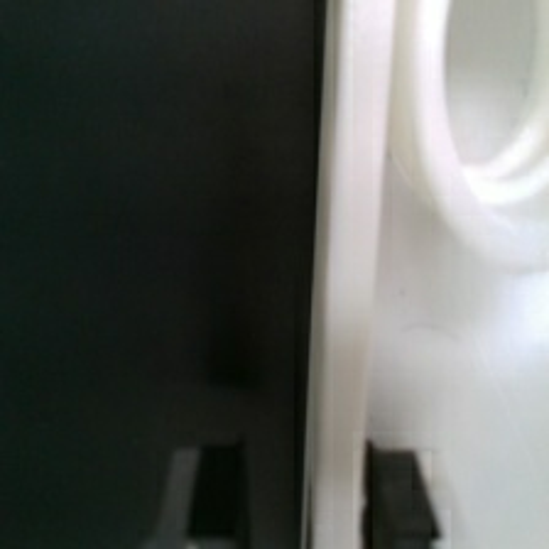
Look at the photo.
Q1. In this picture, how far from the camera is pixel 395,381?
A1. It's 3.4 inches away.

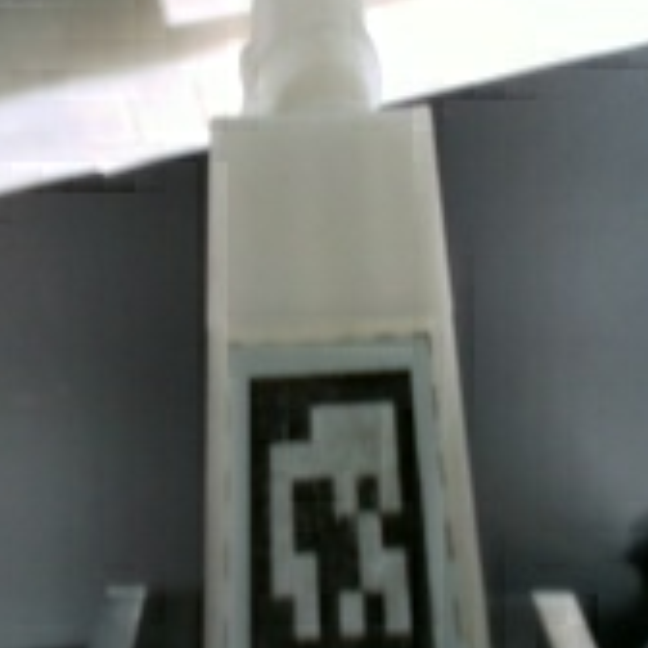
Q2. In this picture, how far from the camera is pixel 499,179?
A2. It's 9.4 inches away.

